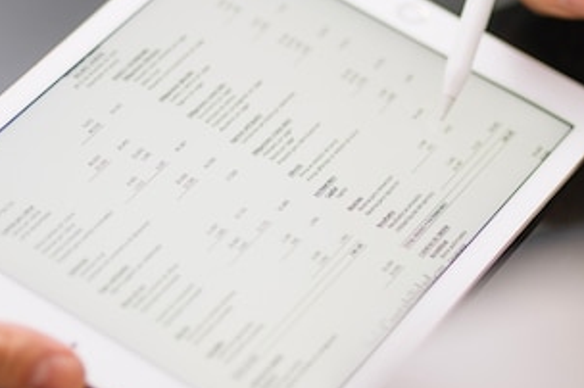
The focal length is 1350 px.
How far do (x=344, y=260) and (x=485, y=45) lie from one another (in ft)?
0.52

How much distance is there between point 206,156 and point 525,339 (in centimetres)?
27

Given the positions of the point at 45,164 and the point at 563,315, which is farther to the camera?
the point at 45,164

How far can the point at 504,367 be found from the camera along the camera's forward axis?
1.22 ft

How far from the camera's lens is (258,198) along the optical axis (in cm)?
60

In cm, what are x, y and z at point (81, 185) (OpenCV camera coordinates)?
(-9, 0, 60)

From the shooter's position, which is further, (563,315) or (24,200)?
(24,200)

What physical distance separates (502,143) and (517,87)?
40mm

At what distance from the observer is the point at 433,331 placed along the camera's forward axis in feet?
1.89

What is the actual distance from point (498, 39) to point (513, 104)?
0.05m

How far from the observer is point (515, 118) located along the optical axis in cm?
65

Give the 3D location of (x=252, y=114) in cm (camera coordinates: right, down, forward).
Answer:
(-2, -4, 63)

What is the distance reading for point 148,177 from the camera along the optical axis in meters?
0.60

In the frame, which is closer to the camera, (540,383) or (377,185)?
(540,383)

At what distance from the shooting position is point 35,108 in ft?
2.05

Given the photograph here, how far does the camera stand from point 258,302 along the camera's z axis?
571 millimetres

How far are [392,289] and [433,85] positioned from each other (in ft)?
0.40

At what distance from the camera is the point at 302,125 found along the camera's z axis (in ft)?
2.07

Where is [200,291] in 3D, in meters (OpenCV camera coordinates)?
(-0.04, 0.04, 0.57)

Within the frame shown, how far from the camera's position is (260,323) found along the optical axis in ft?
1.86

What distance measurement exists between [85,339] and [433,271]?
154 millimetres
